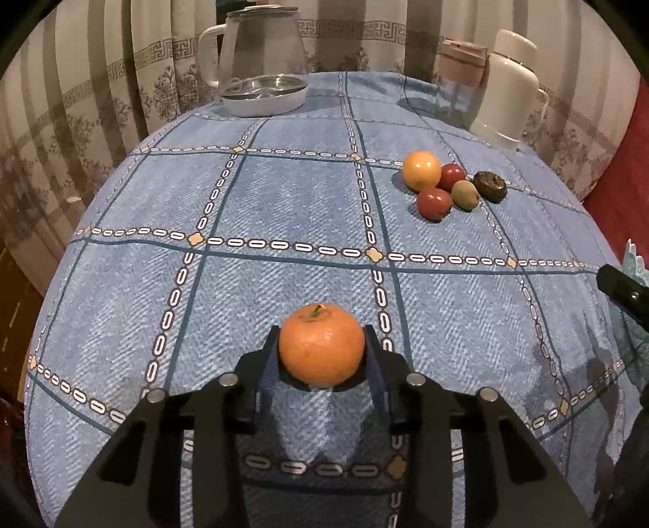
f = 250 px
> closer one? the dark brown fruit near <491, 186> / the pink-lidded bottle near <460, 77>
the dark brown fruit
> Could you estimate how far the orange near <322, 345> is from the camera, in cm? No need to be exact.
approximately 9 cm
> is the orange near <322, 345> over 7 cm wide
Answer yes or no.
no
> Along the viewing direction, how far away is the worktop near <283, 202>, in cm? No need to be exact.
approximately 19 cm
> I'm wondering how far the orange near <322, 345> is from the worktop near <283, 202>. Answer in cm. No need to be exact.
approximately 13 cm
